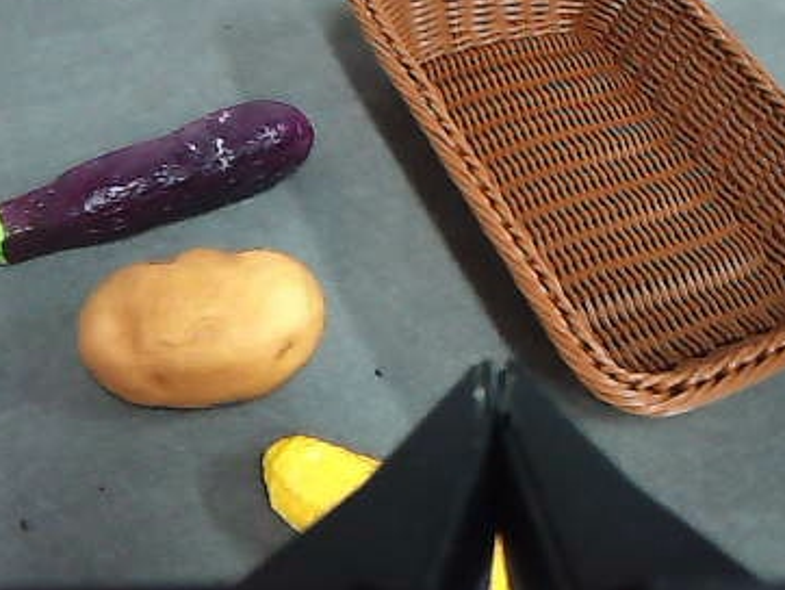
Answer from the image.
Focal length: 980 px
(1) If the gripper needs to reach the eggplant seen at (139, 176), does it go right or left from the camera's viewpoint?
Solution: left
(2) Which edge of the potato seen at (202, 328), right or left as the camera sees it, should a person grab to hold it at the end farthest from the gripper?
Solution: left
